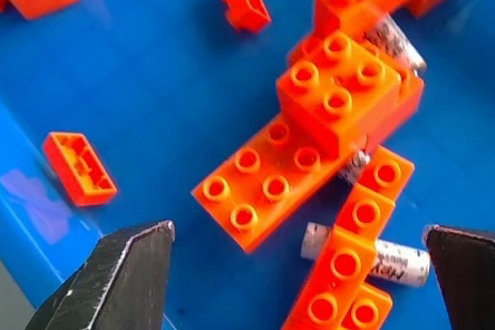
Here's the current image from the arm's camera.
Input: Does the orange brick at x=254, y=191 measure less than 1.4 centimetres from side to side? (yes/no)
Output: no
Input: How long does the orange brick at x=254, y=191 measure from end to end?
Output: I'd say 4.3 centimetres.
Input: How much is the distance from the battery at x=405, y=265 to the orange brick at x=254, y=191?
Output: Roughly 5.8 centimetres in a straight line.
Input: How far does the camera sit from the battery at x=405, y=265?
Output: Approximately 15.1 centimetres.
